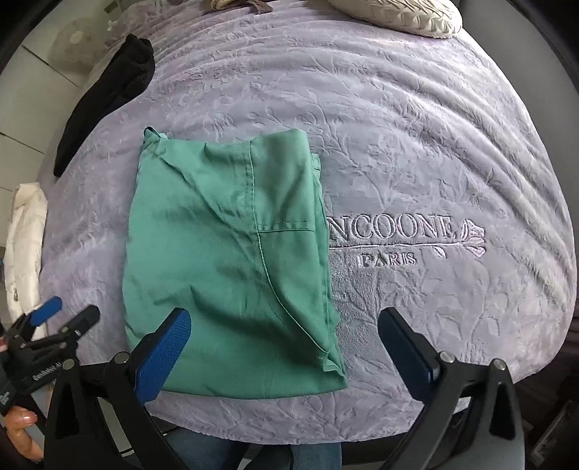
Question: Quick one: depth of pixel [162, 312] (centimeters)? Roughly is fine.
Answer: 20 centimetres

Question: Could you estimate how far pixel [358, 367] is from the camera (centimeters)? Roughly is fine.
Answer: 18 centimetres

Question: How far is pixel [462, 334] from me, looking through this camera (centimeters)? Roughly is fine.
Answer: 17 centimetres

